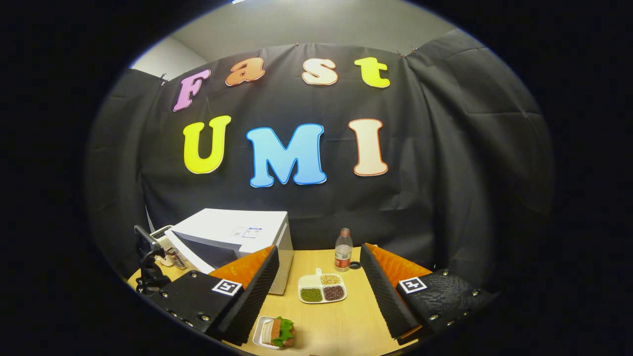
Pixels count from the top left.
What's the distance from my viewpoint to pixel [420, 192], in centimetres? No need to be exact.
Approximately 65 cm.
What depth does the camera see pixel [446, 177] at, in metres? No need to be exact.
Approximately 0.53 m.
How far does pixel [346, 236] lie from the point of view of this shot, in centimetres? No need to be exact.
Approximately 51 cm.
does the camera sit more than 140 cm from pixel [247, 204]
No.
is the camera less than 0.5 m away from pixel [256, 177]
No.
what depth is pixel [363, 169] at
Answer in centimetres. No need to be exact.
Approximately 68 cm.
